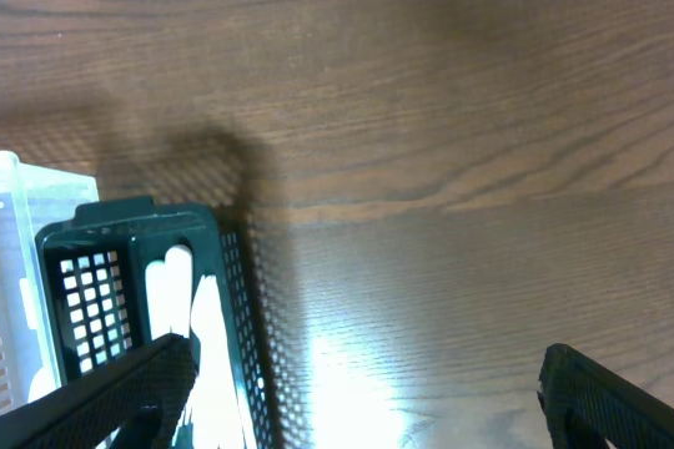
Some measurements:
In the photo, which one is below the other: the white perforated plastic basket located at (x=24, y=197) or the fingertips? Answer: The fingertips appear below the white perforated plastic basket located at (x=24, y=197) in the photo.
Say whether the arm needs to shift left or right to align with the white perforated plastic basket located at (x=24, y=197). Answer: Confirmed: left.
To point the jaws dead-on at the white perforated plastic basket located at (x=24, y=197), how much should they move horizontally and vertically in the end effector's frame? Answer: Go 0.229 m left and 0.025 m down.
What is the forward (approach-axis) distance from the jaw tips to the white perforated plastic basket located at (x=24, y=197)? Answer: 0.179 m or so.
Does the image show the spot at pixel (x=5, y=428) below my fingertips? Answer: Yes.
